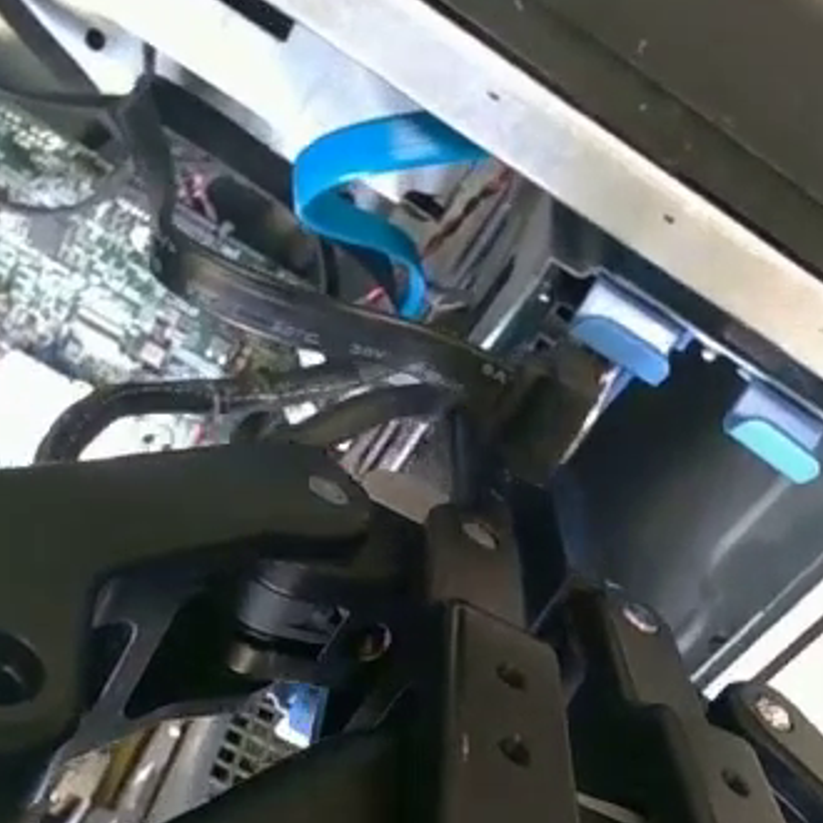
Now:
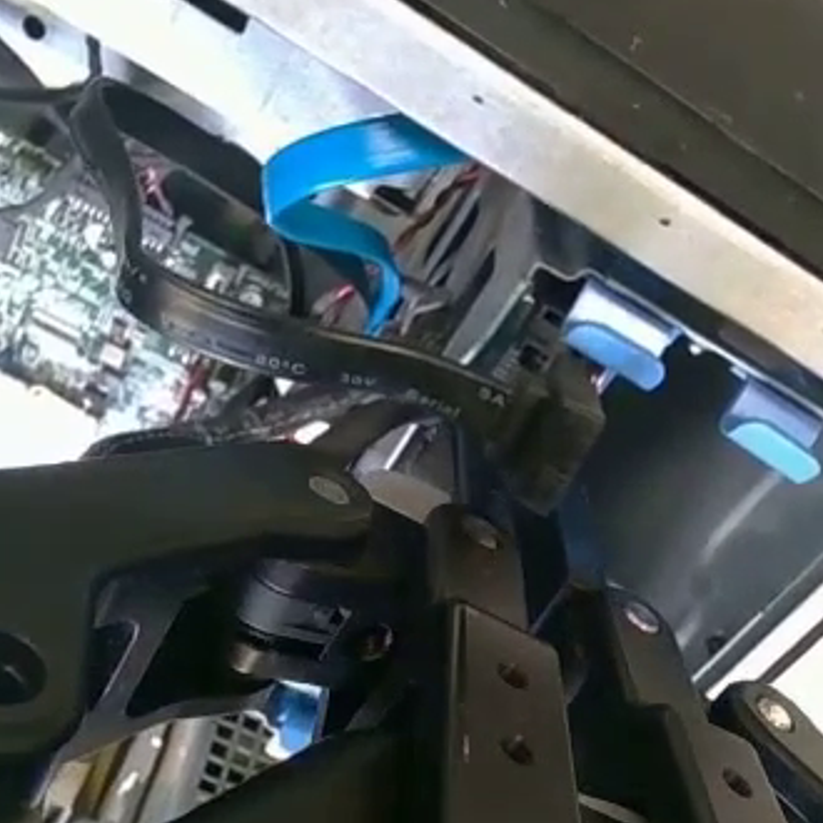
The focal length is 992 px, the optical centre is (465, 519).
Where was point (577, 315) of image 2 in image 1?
[586, 309]
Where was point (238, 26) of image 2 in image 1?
[282, 34]
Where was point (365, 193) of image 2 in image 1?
[396, 197]
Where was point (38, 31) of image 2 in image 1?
[99, 42]
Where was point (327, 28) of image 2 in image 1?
[357, 28]
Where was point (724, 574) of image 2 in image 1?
[730, 579]
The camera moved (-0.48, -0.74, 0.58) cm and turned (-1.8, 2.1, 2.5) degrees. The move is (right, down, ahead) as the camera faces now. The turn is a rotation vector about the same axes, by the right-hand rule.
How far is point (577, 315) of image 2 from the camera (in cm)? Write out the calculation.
Same point in image 1: (586, 309)
Lens distortion: small
Corrected for the turn = (586, 309) rotated by (1.8, -2.1, -2.5) degrees = (540, 273)
Parallax in y = 273 − 315 = -42 px
Pixels from centre = 273 − 519 = -246 px
Depth = (focal length × move down − pixels from centre × move ahead) ÷ parallax = (992 × (-0.74) − (-246) × 0.58) ÷ (-42) = (-734.08 − (-142.68)) ÷ (-42) = -591.4 ÷ (-42) = 14.1 cm
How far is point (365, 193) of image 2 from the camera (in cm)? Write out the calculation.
Same point in image 1: (396, 197)
Lens distortion: small
Corrected for the turn = (396, 197) rotated by (1.8, -2.1, -2.5) degrees = (344, 165)
Parallax in y = 165 − 193 = -28 px
Pixels from centre = 165 − 519 = -354 px
Depth = (focal length × move down − pixels from centre × move ahead) ÷ parallax = (992 × (-0.74) − (-354) × 0.58) ÷ (-28) = (-734.08 − (-205.32)) ÷ (-28) = -528.76 ÷ (-28) = 18.9 cm
